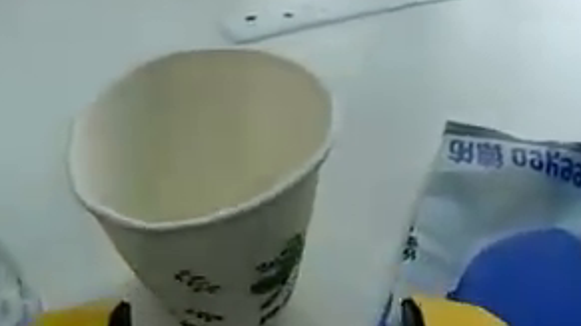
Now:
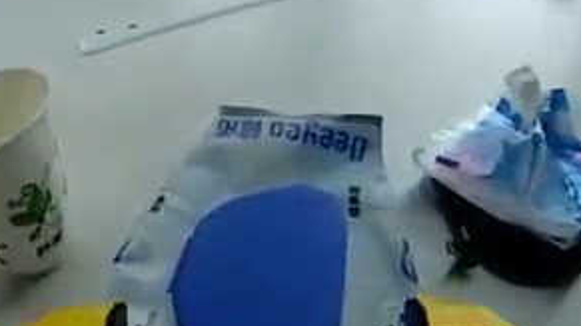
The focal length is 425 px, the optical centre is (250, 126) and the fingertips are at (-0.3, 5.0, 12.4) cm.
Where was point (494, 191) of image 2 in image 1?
out of view
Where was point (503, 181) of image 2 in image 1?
out of view
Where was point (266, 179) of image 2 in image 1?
[519, 217]
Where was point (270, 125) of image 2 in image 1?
[511, 151]
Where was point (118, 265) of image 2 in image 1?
out of view
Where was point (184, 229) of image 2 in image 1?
[448, 282]
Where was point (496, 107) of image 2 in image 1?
out of view
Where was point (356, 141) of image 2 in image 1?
out of view
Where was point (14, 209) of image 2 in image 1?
[264, 273]
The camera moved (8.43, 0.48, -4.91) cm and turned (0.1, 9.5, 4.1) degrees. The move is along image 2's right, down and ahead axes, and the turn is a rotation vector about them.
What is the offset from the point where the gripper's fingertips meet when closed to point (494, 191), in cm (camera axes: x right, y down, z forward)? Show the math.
Match in image 1: out of view, so can't triangulate
Estimated depth: about 17.9 cm
Right of the camera: about 11.7 cm
Down from the camera: about 3.1 cm
Offset = (right, down, depth) - fingertips = (11.7, 3.1, 17.9) - (-0.3, 5.0, 12.4) = (12.0, -1.9, 5.5) cm
Between the fingers? no
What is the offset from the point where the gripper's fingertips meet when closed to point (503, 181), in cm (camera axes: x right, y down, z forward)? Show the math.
Match in image 1: out of view, so can't triangulate
Estimated depth: about 17.6 cm
Right of the camera: about 12.1 cm
Down from the camera: about 2.6 cm
Offset = (right, down, depth) - fingertips = (12.1, 2.6, 17.6) - (-0.3, 5.0, 12.4) = (12.4, -2.4, 5.2) cm
Between the fingers? no
